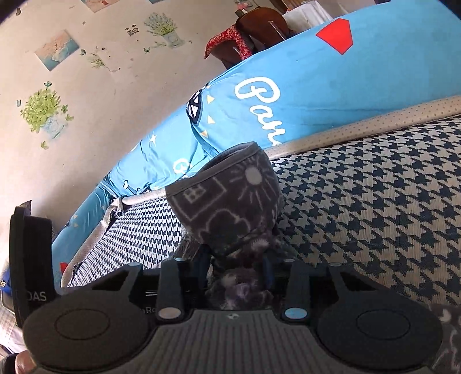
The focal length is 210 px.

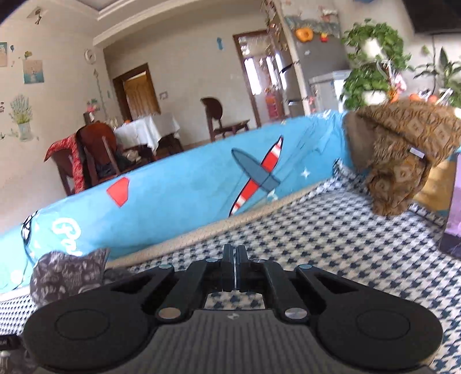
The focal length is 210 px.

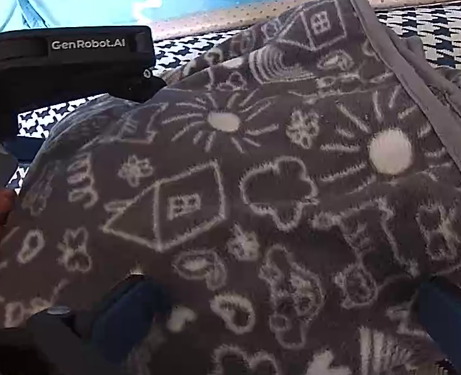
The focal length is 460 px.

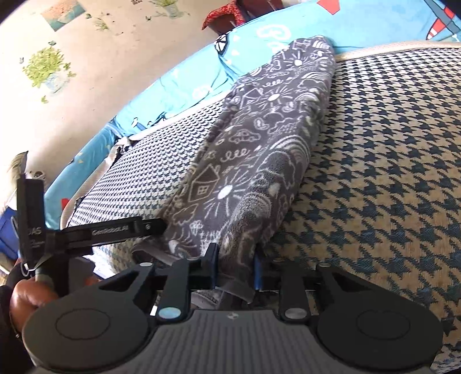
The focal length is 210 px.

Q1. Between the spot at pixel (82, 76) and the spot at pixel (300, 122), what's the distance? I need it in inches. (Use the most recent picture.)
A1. 64.3 inches

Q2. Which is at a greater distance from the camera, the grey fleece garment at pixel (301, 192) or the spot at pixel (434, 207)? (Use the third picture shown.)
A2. the grey fleece garment at pixel (301, 192)

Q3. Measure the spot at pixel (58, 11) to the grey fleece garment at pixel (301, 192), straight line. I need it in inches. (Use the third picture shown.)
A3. 18.7 inches

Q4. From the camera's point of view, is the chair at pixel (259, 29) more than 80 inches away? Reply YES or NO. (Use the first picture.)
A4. NO

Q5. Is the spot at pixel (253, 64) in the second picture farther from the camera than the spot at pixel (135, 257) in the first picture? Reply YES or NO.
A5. YES

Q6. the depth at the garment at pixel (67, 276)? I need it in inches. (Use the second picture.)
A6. 8.8 inches

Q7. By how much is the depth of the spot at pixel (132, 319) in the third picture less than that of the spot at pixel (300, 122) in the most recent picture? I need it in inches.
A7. 3.5 inches

